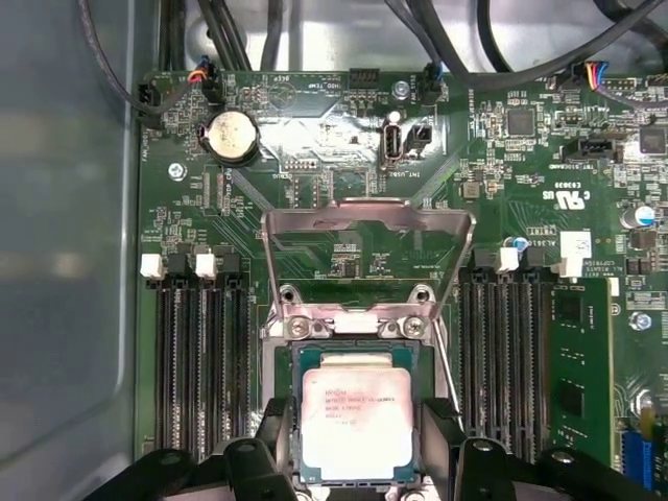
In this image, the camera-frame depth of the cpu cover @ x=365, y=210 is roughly 0.174 metres.
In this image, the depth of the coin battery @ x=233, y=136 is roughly 0.169 metres.
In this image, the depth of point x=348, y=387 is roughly 0.162 metres.
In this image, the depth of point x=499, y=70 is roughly 0.185 metres.
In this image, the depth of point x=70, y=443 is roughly 0.131 metres.
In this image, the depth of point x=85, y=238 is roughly 0.139 metres.
